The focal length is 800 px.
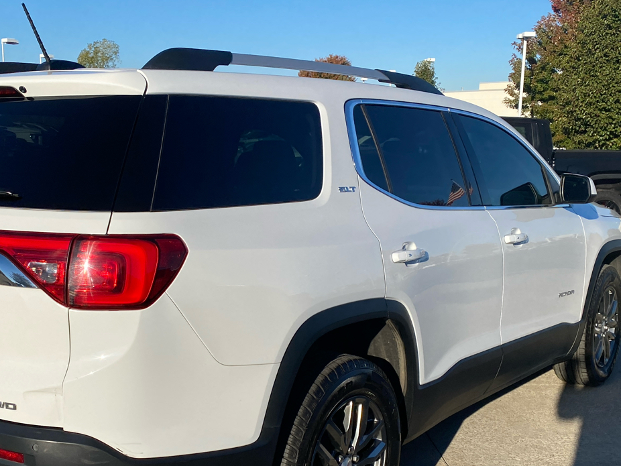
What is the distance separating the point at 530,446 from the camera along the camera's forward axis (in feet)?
14.4

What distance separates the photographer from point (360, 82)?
3543 mm

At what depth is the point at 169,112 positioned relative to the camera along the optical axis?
253 centimetres

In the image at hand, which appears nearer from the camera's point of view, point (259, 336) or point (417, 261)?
point (259, 336)

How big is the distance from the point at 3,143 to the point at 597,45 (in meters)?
22.3

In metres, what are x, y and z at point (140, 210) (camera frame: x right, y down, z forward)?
(-0.49, -0.07, 2.31)

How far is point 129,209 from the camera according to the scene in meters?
2.29

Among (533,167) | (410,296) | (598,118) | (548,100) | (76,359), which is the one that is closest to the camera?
(76,359)

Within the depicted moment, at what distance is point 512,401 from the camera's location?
519 centimetres

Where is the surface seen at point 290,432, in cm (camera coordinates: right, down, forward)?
(-7, 68, 268)

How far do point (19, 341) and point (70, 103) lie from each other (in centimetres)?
78

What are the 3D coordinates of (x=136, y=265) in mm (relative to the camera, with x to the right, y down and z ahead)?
(-490, 92, 2234)

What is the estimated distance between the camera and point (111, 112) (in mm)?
2482

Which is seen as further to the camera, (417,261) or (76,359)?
(417,261)

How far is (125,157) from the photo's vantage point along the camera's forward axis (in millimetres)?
2389

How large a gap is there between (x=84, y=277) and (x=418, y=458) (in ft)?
8.34

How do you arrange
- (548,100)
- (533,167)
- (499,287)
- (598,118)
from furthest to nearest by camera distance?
(548,100)
(598,118)
(533,167)
(499,287)

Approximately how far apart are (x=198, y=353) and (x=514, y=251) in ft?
7.21

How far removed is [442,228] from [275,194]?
1.04 m

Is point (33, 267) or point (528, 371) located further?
point (528, 371)

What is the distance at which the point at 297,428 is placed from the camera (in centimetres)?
269

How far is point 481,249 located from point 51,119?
81.2 inches

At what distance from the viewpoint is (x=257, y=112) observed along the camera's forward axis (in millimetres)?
2844
